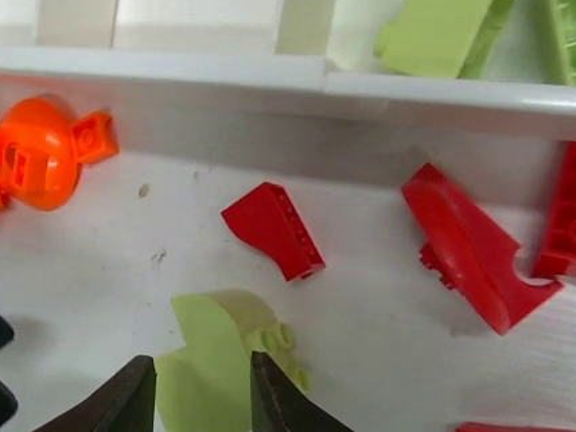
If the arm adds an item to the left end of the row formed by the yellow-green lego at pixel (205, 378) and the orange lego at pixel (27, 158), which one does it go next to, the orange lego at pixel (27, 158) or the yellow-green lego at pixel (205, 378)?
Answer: the orange lego
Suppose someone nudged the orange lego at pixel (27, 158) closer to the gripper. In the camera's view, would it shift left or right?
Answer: right
